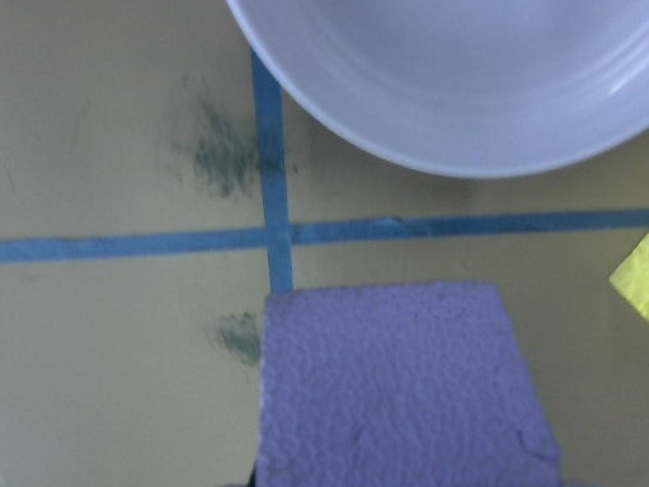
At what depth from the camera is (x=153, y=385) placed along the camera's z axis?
284 mm

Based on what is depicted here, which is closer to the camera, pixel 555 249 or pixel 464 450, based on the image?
pixel 464 450

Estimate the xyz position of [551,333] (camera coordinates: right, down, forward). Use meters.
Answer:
(0.113, 0.045, 0.289)

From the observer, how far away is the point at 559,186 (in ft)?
0.814

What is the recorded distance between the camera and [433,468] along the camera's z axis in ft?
0.354

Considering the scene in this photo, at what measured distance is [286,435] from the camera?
11.5 cm

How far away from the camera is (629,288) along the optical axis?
0.262 meters

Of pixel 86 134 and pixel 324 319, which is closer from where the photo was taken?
pixel 324 319

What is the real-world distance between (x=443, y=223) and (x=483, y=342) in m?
0.126

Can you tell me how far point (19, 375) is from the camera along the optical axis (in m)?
0.275

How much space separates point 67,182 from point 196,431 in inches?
5.62

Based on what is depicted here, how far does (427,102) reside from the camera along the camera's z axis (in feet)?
0.710

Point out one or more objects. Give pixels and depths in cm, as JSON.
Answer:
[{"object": "purple block", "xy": [398, 393], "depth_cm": 12.1}, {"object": "lavender plate", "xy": [476, 48], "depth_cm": 21.3}]

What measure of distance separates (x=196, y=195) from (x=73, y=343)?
95mm

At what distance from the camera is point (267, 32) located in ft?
0.600

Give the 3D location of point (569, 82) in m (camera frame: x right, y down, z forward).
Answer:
(0.093, -0.061, 0.218)

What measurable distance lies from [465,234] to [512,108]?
60mm

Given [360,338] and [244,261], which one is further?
[244,261]
